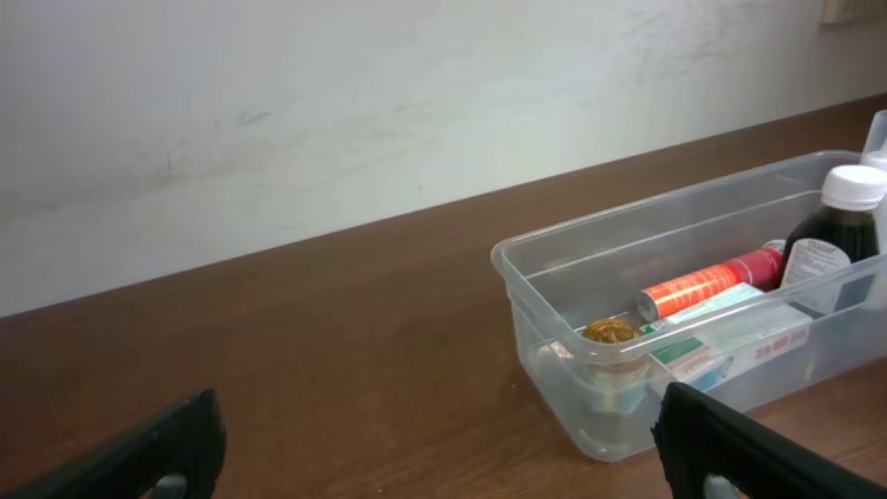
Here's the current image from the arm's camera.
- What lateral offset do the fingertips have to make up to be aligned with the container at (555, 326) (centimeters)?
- right: 6.0 cm
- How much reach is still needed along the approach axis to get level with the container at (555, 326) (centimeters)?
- approx. 12.8 cm
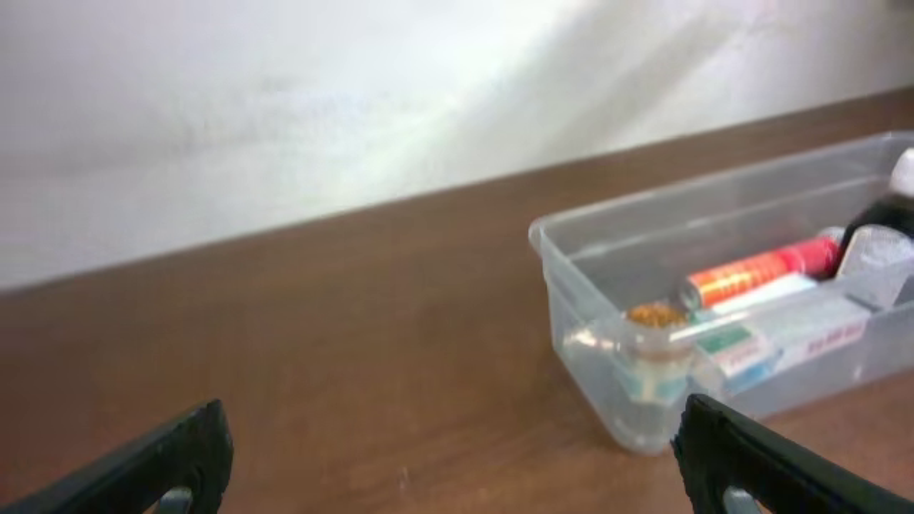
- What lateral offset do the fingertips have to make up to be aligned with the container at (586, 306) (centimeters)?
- right: 6.7 cm
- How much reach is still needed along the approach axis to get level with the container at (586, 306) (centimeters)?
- approx. 13.5 cm
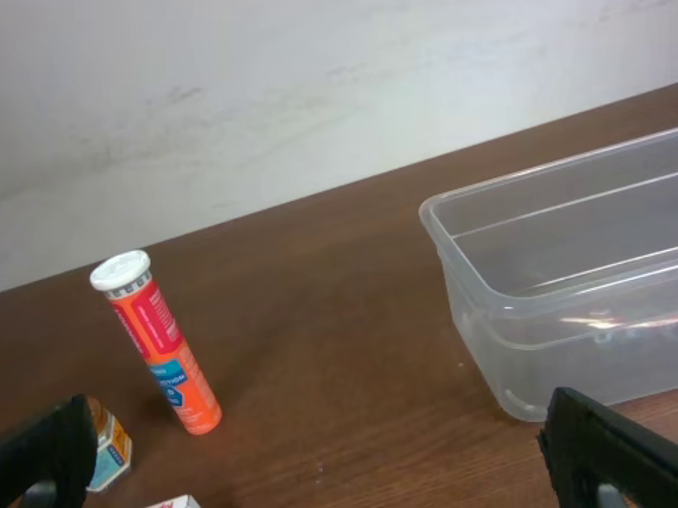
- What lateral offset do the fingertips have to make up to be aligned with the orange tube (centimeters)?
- left: 9.9 cm
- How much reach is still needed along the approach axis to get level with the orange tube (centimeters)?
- approx. 15.6 cm
